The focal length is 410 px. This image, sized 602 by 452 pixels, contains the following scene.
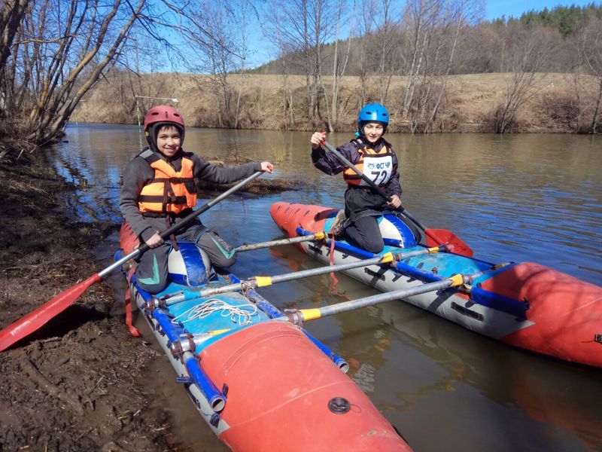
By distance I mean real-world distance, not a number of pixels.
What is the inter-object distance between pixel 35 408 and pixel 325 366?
1700 mm

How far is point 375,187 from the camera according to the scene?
5.06 metres

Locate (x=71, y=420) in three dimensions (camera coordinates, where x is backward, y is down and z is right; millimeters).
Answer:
(-2375, 1125, -1325)

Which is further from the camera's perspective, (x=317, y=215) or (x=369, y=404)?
(x=317, y=215)

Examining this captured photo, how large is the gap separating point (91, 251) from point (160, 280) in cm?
256

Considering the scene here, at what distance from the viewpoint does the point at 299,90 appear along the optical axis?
128 feet

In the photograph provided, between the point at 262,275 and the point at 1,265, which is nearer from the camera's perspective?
the point at 1,265

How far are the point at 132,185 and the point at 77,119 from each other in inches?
2357

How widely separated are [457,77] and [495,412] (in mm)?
40885

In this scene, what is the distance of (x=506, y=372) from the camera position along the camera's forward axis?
3.38 metres

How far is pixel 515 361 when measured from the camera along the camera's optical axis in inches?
139

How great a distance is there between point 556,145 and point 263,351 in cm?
2280

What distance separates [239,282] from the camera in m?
3.51

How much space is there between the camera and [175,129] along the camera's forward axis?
3.56m

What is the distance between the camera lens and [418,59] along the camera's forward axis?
29953 mm

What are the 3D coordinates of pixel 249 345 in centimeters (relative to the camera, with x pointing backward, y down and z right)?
(-245, 71, -31)

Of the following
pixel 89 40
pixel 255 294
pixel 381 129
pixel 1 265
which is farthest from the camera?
pixel 89 40

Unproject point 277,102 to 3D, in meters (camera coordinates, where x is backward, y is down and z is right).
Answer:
(-39.47, -11.89, -2.28)

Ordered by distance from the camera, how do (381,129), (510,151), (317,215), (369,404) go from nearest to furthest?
1. (369,404)
2. (381,129)
3. (317,215)
4. (510,151)

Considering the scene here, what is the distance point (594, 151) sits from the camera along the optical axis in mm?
17344

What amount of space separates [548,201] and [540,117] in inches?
1002

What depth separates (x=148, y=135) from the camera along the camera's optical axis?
3.59 m

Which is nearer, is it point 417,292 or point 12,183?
point 417,292
